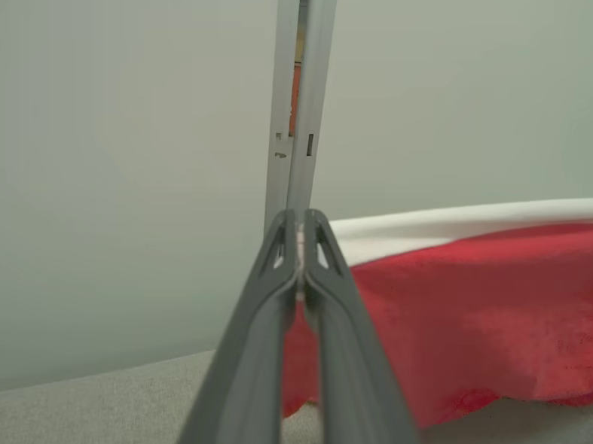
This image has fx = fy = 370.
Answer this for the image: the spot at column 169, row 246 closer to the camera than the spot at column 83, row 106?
nope

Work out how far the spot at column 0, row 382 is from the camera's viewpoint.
about 0.517 m

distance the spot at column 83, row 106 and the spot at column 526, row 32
about 0.734 m

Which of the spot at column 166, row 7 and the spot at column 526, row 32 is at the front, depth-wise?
the spot at column 166, row 7

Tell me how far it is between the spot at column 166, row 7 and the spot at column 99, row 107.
about 0.143 m

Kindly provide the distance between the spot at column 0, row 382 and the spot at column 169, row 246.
about 0.311 m

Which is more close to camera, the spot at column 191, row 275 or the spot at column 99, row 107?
the spot at column 99, row 107

